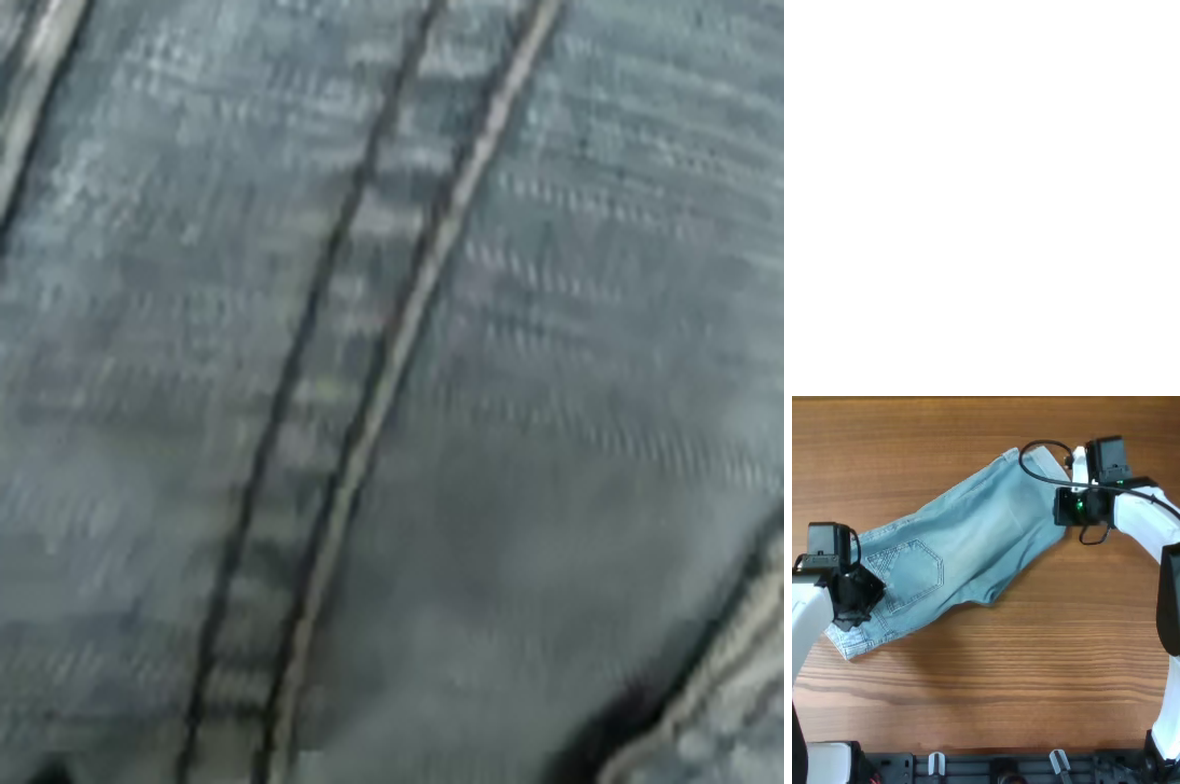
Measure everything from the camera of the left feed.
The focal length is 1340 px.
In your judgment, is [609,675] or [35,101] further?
[609,675]

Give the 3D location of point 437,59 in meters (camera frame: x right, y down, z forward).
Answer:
(0.003, -0.023, 0.093)

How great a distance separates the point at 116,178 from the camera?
8.9cm

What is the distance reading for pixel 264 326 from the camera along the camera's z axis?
9.5 cm

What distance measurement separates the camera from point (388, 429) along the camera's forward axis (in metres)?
0.10

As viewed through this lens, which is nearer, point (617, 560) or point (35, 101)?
point (35, 101)

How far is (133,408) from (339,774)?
1.34 inches

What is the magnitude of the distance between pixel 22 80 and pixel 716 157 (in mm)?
52

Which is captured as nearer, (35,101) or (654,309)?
(35,101)

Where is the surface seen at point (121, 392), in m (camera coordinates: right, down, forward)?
(-0.019, 0.000, 0.093)

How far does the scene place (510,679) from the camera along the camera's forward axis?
108 millimetres

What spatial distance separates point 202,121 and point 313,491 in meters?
0.03

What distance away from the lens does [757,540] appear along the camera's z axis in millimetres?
113

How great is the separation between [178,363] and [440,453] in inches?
0.86

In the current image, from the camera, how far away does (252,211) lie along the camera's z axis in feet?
0.30

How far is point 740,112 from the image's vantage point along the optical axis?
0.338 ft

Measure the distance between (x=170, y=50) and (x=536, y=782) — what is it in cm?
6.5

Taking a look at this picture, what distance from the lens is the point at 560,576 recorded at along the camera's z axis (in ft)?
0.35

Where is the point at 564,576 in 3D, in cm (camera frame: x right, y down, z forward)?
(1.4, 1.5, 10.8)

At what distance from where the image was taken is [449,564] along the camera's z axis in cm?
10.5

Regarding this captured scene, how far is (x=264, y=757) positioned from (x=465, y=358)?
0.03 metres
